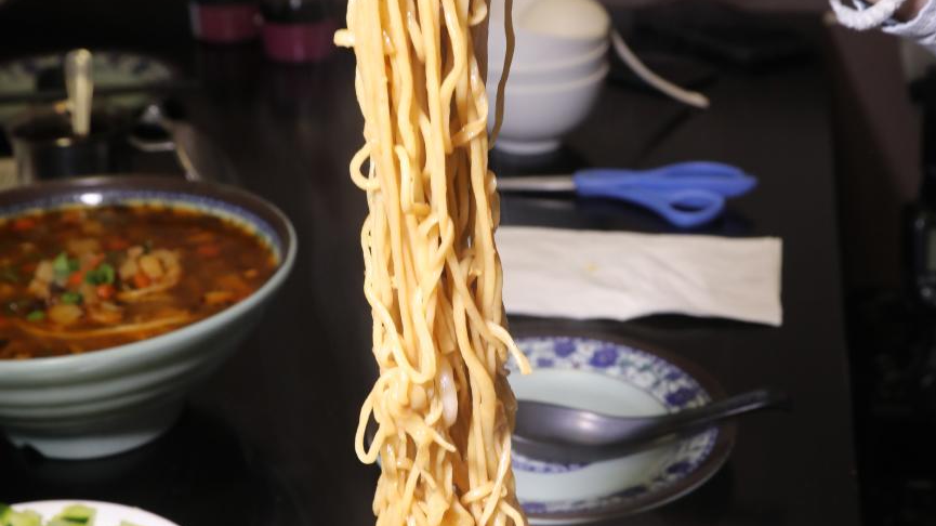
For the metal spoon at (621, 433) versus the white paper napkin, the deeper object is the white paper napkin.
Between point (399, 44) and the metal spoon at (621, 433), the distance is 0.312 meters.
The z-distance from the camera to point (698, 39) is 1.809 meters.
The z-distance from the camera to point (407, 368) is 0.825 meters.
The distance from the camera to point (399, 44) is 0.800 meters.
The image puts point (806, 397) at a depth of 1.185 meters.
